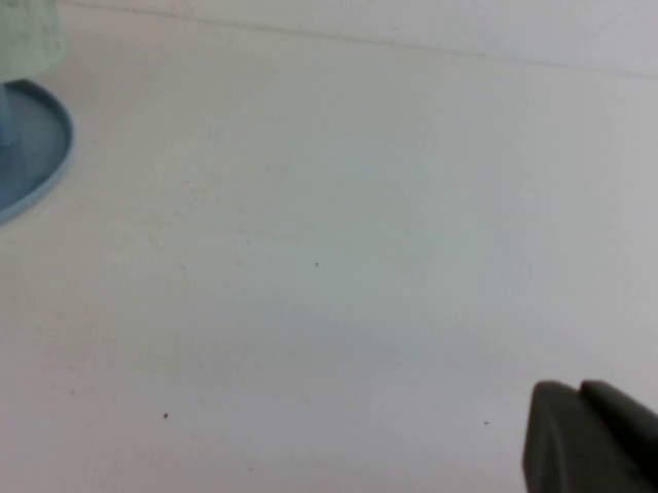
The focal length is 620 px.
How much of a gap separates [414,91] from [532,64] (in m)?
0.145

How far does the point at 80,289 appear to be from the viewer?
0.310 metres

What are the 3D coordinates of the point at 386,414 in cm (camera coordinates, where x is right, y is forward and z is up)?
(2.6, 27.8, -6.9)

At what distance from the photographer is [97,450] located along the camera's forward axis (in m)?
0.249

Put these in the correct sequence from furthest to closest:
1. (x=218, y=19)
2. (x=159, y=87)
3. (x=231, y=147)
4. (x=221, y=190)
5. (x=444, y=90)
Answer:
1. (x=218, y=19)
2. (x=444, y=90)
3. (x=159, y=87)
4. (x=231, y=147)
5. (x=221, y=190)

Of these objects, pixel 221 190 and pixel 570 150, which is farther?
pixel 570 150

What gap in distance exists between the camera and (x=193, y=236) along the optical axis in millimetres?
348

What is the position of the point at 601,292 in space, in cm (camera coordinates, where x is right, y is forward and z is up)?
(15.6, 35.7, -1.8)

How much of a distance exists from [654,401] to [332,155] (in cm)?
24.2

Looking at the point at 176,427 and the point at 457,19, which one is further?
the point at 457,19

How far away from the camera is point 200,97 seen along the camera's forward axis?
46.3cm

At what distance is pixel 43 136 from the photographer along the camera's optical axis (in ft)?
1.292

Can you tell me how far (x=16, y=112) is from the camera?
1.326 feet

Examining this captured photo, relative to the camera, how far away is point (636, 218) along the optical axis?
417 millimetres

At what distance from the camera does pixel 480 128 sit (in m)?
0.480

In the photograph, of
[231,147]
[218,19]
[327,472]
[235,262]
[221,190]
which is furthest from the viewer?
[218,19]

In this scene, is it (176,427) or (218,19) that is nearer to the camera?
(176,427)

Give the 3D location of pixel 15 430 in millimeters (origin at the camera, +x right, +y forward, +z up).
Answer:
(-124, 251, -68)

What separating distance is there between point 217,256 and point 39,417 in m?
0.121

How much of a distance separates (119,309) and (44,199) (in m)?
0.098

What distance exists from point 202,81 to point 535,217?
26.5 centimetres

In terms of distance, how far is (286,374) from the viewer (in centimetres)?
28.7

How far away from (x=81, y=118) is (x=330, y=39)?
0.809ft
